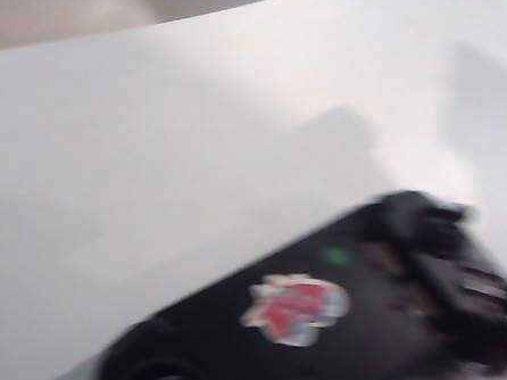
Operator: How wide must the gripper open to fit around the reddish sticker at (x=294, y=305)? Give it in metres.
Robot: Best guess: 0.041 m.
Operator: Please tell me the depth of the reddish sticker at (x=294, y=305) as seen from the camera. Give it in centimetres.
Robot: Approximately 24.1 cm.
